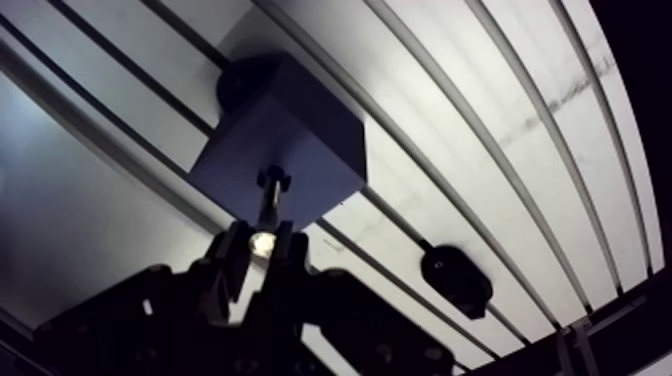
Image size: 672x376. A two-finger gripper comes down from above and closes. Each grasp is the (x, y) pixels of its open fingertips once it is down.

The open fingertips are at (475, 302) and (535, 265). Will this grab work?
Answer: No

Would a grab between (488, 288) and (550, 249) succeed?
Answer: No

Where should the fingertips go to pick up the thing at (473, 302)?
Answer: [[426, 292], [491, 266]]

